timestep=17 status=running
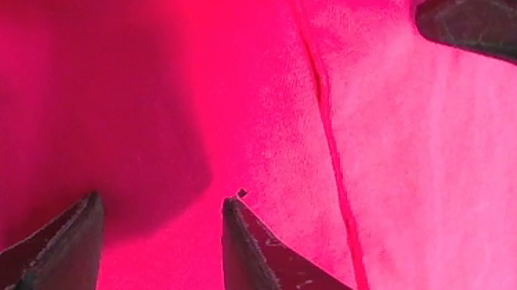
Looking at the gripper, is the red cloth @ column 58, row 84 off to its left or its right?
From the hand's current position, the red cloth @ column 58, row 84 is to the left.
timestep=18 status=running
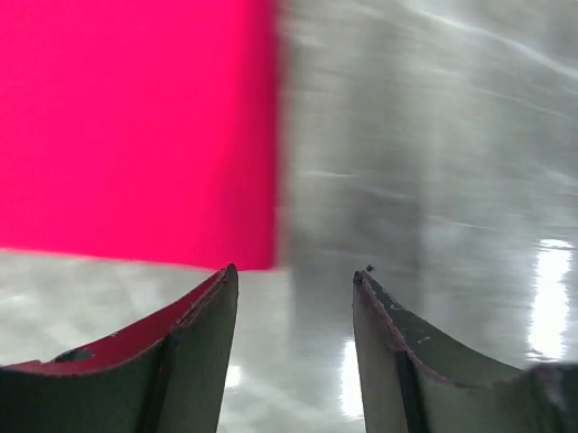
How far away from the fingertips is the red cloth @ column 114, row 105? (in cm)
The gap between the jaw tips and the red cloth @ column 114, row 105 is about 13.3 cm.
